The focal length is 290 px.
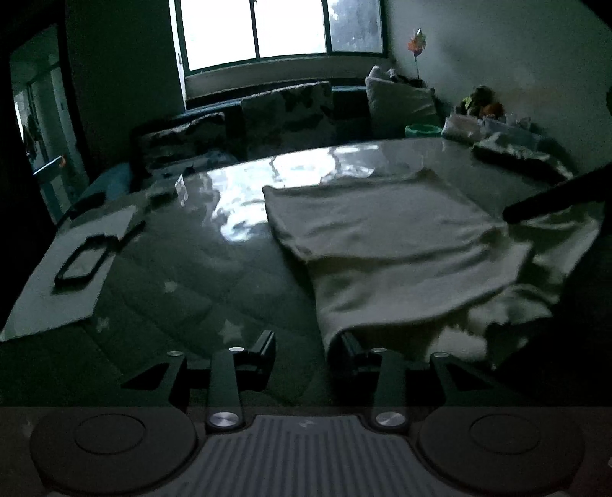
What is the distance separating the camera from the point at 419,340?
180 millimetres

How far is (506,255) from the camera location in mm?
246

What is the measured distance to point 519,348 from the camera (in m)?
0.164

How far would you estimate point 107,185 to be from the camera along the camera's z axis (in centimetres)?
107.5

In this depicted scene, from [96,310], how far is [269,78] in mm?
2502

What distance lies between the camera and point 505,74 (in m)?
1.227

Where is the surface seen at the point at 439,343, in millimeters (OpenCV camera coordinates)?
(88, 50, 171)

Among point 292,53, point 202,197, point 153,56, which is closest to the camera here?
point 202,197

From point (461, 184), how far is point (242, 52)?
2.579 m

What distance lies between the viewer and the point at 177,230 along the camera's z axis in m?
0.364

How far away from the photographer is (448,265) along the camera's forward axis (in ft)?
0.832

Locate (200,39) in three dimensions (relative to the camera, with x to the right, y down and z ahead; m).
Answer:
(-0.976, -2.082, 1.807)

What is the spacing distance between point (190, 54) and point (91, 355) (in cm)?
275.4

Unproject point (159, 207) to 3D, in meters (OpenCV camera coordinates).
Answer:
(-0.260, -0.107, 0.440)

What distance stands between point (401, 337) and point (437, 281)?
0.279 feet

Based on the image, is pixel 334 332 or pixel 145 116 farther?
pixel 145 116

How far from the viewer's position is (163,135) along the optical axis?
1438mm

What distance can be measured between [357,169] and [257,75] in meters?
2.226

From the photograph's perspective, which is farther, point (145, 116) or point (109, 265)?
point (145, 116)

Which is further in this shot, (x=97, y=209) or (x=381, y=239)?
(x=97, y=209)

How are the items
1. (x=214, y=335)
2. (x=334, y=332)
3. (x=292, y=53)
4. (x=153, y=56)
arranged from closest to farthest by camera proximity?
(x=334, y=332) → (x=214, y=335) → (x=153, y=56) → (x=292, y=53)

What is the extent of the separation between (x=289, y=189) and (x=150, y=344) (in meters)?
0.286

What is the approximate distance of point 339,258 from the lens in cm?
24.7
